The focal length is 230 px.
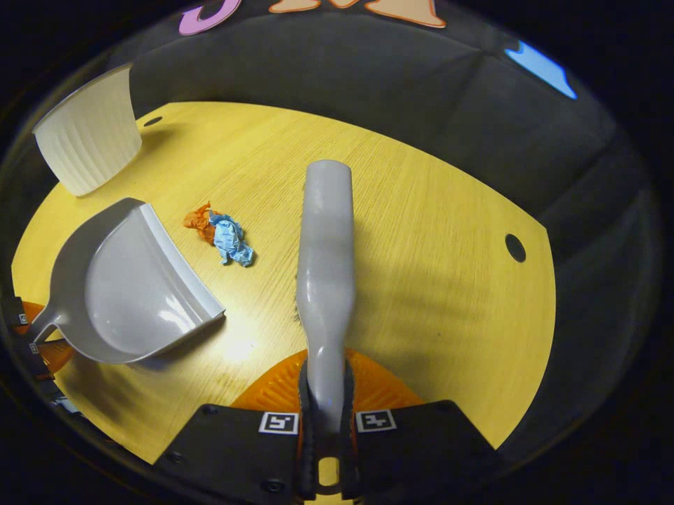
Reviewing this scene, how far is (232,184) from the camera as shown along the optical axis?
23.9 centimetres

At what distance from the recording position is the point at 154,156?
0.250 m

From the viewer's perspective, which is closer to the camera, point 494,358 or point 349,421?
point 349,421

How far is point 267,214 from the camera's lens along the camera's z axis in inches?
8.88

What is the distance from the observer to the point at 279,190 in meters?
0.242

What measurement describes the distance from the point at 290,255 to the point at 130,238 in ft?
0.640

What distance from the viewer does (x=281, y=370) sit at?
3.87 inches

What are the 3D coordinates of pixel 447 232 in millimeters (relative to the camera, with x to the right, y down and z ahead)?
(133, -30, 257)

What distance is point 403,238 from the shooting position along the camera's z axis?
239 mm

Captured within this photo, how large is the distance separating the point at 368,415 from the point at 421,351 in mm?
147

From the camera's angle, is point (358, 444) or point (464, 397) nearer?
point (358, 444)

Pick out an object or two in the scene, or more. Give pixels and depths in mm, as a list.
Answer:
- broom (326, 280): 104 mm

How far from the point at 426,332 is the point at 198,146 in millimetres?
400

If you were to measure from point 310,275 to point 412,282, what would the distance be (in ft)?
0.473

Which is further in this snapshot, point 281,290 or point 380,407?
point 281,290

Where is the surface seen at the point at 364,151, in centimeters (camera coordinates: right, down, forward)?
(4.1, -16.4, 30.2)

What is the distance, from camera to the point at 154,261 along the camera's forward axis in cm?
18.1

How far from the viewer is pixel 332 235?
114 mm
